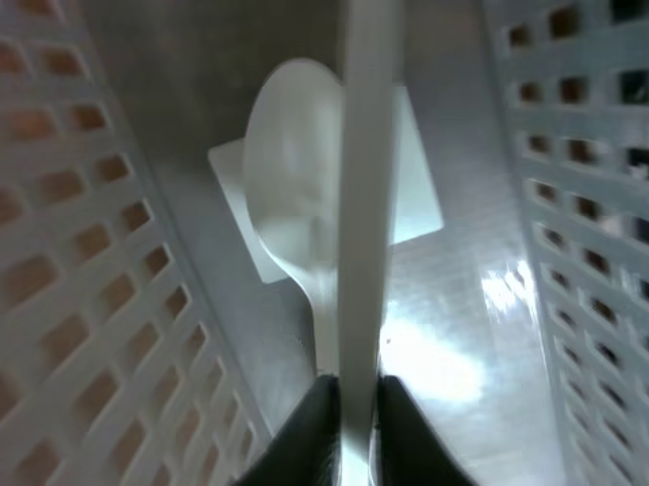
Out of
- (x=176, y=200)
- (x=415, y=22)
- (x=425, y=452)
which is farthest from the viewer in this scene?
(x=176, y=200)

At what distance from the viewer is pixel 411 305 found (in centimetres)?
14.5

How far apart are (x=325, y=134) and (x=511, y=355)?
0.099 m

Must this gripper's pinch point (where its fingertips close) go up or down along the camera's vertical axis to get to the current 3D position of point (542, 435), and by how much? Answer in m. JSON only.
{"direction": "down", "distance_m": 0.039}

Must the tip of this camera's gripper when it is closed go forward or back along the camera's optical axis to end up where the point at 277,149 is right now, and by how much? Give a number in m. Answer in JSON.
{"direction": "forward", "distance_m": 0.033}

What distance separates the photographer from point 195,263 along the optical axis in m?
0.144

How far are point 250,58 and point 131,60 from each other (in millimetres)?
33

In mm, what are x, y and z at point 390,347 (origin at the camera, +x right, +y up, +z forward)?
(23, -36, 149)

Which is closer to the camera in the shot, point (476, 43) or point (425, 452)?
point (425, 452)

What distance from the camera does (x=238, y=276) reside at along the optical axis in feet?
0.470

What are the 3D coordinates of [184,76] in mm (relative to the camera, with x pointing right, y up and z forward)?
(-39, 47, 126)

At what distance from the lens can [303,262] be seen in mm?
135

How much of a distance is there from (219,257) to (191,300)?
0.016 m

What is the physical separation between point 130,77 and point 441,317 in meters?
0.120

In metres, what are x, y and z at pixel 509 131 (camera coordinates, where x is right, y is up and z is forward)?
(0.054, 0.033, 0.125)

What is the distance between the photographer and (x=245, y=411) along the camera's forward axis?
5.89 inches

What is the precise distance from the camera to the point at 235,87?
125mm

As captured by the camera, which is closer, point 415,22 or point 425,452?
point 425,452

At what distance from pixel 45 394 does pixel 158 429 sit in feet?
0.105

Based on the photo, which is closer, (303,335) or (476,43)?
(476,43)

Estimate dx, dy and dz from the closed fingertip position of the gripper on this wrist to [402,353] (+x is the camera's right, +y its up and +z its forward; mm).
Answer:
(22, -4, 55)

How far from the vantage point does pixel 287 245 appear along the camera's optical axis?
134 millimetres

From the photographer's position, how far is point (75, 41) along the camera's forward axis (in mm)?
121

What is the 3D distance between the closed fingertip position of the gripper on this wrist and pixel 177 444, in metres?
0.048

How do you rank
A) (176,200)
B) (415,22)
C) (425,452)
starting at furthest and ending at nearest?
(176,200) > (415,22) > (425,452)

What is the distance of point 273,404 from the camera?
159 mm

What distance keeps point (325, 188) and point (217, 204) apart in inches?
1.33
